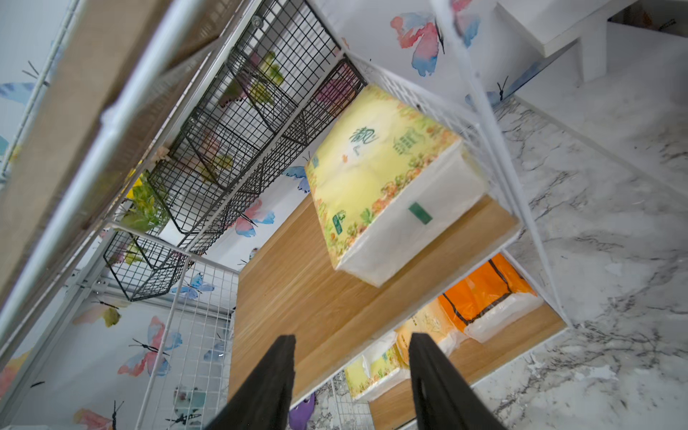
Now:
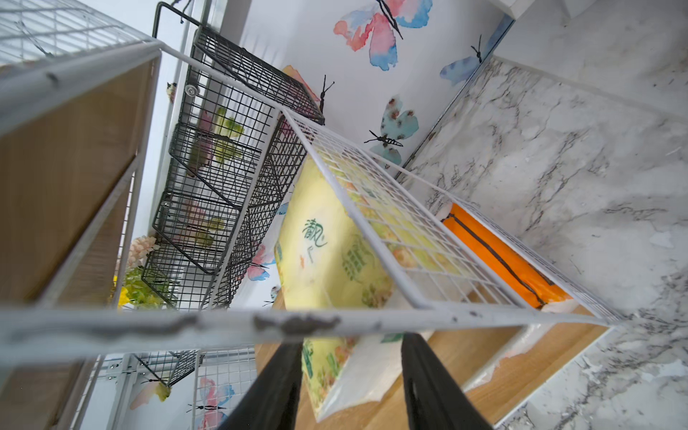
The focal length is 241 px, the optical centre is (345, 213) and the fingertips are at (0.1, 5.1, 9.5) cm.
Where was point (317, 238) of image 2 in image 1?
[366, 138]
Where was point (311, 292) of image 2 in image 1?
[354, 173]
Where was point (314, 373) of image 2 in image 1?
[343, 229]
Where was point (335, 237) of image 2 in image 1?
[388, 132]
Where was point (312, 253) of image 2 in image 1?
[358, 149]
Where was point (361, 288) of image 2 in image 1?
[409, 157]
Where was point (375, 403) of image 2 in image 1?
[374, 289]
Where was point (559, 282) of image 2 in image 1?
[528, 279]
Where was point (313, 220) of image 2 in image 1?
[364, 128]
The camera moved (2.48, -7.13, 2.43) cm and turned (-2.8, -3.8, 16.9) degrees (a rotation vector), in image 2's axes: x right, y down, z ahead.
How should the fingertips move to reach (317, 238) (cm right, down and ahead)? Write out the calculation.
Match in image 1: (366, 138)
Lens distortion: small
Corrected for the turn = (366, 138) rotated by (2.8, 3.8, -16.9) degrees = (357, 119)
Shift in y = 119 - 238 = -119 px
Pixels from centre = 119 - 213 = -94 px
Depth = (focal length * move down - pixels from centre * move ahead) / shift = (241 * (-7.13) - (-94) * 2.43) / (-119) = (-1718.33 - (-228.42)) / (-119) = -1489.91 / (-119) = 12.5 cm
Right of the camera = (x - centre x) * depth / focal length = (317 - 345) * 12.5 / 241 = -1.5 cm
Down from the camera = (y - centre y) * depth / focal length = (238 - 213) * 12.5 / 241 = 1.3 cm
Offset = (right, down, depth) - fingertips = (-1.5, 1.3, 12.5) - (0.1, 5.1, 9.5) = (-1.6, -3.8, 3.0) cm
Would the fingertips close on that exact spot? no
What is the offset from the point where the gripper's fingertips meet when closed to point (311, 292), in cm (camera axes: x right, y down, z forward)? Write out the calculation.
Match in image 1: (354, 173)
Lens distortion: small
Corrected for the turn = (354, 173) rotated by (2.8, 3.8, -16.9) degrees = (356, 158)
Shift in y = 158 - 292 = -134 px
Pixels from centre = 158 - 213 = -55 px
Depth = (focal length * move down - pixels from centre * move ahead) / shift = (241 * (-7.13) - (-55) * 2.43) / (-134) = (-1718.33 - (-133.65)) / (-134) = -1584.68 / (-134) = 11.8 cm
Right of the camera ~ -1.7 cm
Down from the camera ~ 3.6 cm
Offset = (right, down, depth) - fingertips = (-1.7, 3.6, 11.8) - (0.1, 5.1, 9.5) = (-1.8, -1.5, 2.3) cm
Would the fingertips close on that exact spot? no
